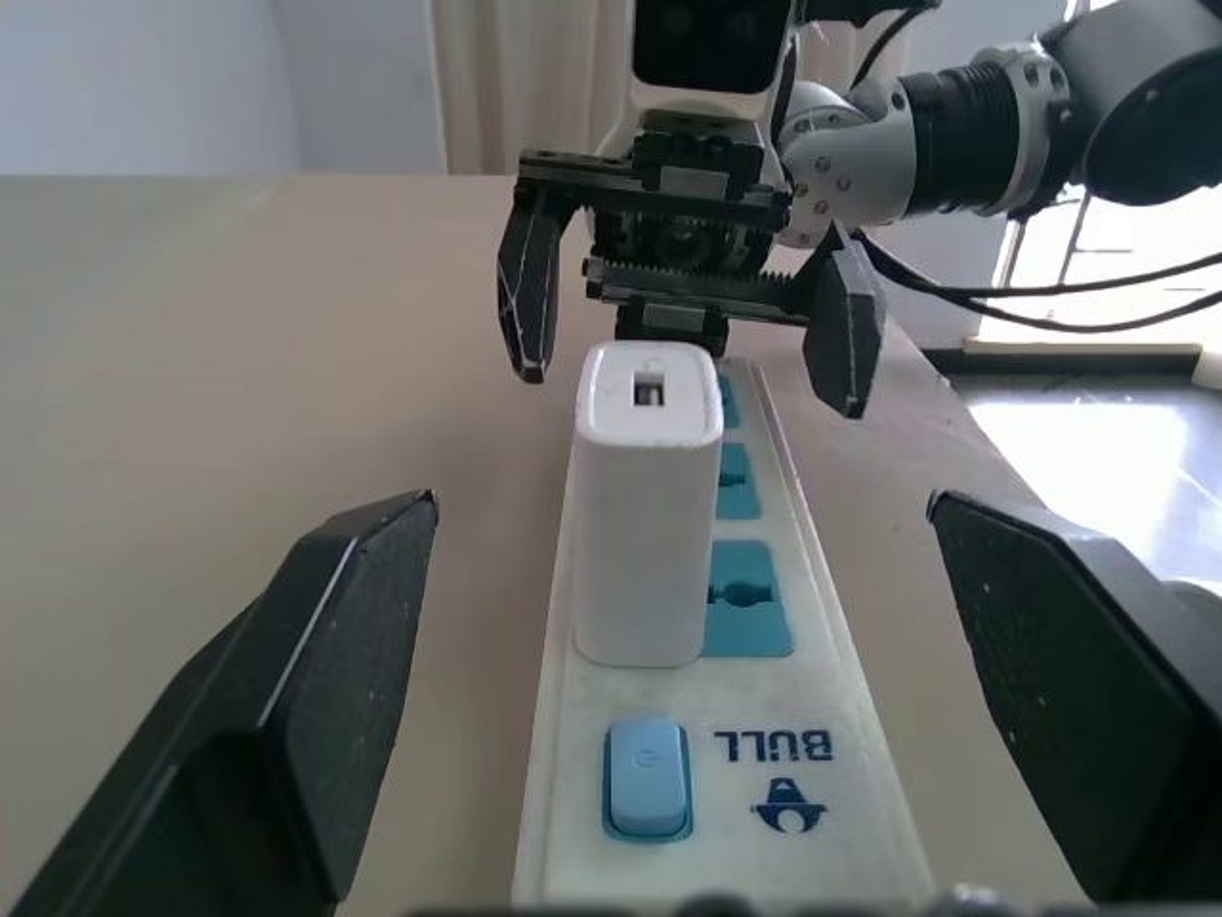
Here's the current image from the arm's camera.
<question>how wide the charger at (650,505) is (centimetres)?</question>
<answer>Approximately 2.3cm.</answer>
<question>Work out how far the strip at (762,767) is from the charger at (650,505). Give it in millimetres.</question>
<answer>Approximately 44mm.</answer>
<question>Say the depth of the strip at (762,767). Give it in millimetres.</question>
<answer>Approximately 116mm.</answer>
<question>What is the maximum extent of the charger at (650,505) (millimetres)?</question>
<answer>Approximately 58mm.</answer>
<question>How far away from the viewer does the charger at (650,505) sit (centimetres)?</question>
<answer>Approximately 11.6cm.</answer>
